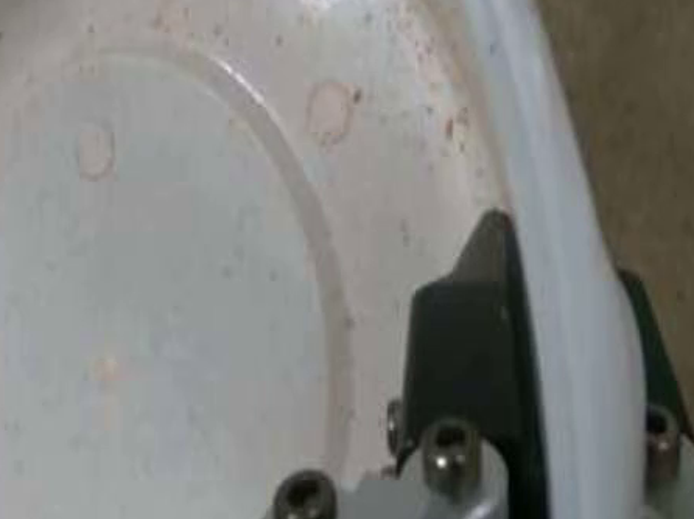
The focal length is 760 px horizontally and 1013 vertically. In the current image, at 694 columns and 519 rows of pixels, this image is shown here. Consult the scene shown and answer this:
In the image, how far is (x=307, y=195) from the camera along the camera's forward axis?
0.178 meters

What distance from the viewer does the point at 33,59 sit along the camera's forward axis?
0.669 ft

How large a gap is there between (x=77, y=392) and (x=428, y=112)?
10.1 cm

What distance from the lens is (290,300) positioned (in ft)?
0.588

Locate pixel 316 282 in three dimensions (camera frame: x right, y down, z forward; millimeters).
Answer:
(-6, 4, 177)

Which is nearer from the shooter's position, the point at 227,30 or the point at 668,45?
the point at 227,30

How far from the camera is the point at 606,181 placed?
2.210 ft

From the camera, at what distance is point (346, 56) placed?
0.173 metres

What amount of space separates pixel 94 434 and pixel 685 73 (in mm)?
579

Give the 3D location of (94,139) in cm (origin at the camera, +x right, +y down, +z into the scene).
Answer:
(-6.2, -2.3, 19.9)

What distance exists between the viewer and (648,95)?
64.7cm

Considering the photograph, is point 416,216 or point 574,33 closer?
point 416,216

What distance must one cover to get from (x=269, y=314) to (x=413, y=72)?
0.175 feet

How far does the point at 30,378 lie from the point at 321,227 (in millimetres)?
81

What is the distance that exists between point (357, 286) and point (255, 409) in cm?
3.2

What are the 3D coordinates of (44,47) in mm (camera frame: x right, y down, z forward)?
(-76, -41, 203)

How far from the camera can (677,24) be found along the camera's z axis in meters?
0.627

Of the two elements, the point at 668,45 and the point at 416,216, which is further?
the point at 668,45

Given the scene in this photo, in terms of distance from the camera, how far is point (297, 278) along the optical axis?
0.178m

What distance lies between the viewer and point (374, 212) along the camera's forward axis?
172 mm
